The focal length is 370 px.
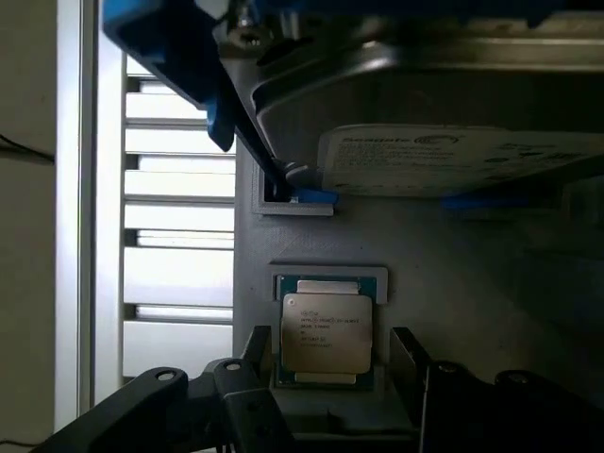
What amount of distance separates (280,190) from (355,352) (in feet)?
0.267

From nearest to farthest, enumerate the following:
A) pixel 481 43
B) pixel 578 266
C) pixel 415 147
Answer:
pixel 481 43, pixel 415 147, pixel 578 266

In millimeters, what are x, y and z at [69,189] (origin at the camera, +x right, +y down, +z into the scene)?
(-119, -21, 189)

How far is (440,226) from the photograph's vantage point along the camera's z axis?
18.1cm

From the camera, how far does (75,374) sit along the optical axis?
0.192 m

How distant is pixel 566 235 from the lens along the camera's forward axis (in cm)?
17.8

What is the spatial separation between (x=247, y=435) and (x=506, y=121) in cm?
7.2

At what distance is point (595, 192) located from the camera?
17.6 centimetres

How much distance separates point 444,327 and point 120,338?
6.55 inches

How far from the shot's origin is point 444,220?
0.593ft

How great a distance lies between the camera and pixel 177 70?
0.146ft

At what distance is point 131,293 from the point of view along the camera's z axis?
0.193 meters

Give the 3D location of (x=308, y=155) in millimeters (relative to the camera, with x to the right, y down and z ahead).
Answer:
(2, -17, 85)

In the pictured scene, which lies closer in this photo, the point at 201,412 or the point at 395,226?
the point at 201,412

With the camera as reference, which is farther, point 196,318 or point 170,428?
point 196,318

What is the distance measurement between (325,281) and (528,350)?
10.8 centimetres

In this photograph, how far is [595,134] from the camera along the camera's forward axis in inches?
2.49

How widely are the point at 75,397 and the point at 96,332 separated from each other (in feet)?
0.116

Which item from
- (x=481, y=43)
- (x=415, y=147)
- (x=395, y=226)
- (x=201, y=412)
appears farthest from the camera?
(x=395, y=226)

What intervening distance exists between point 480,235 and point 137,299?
17.7 centimetres

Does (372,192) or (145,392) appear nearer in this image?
(145,392)

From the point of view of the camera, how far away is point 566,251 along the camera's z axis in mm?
174

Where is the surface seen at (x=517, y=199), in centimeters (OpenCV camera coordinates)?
(8.8, -1.3, 15.0)
